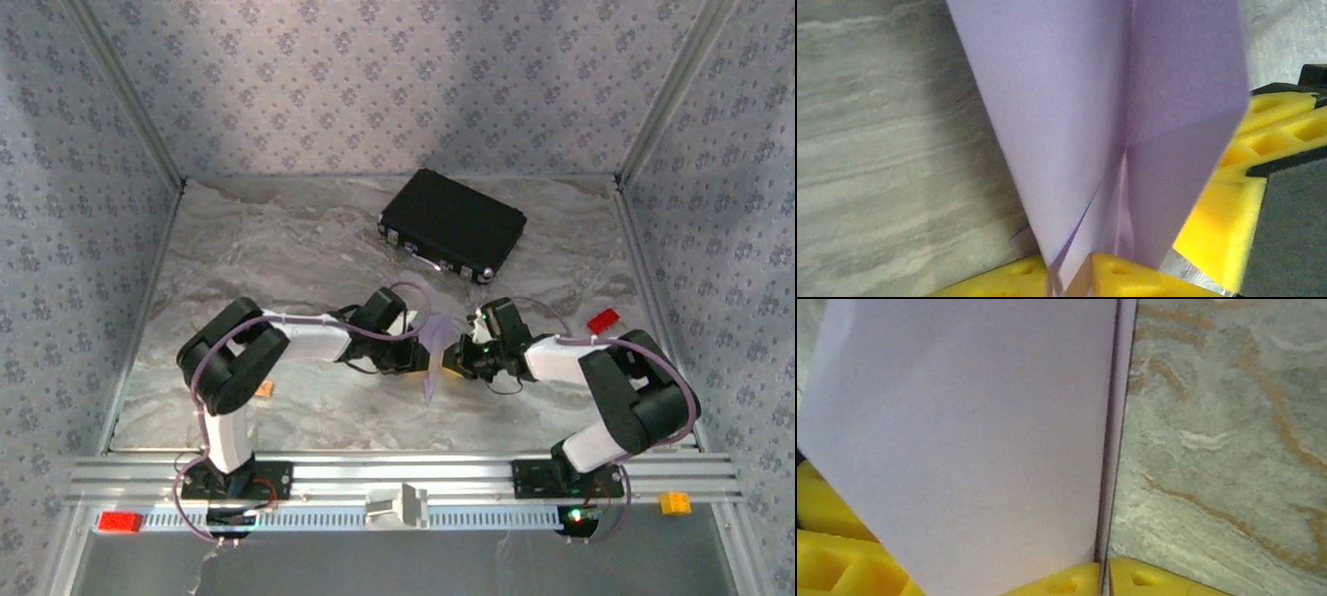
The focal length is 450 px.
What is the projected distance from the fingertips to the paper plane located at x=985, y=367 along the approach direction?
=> 1.5 centimeters
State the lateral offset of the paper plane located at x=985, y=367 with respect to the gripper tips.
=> 2.4 centimeters left
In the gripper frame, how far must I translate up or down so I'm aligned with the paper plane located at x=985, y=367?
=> 4.2 centimeters up
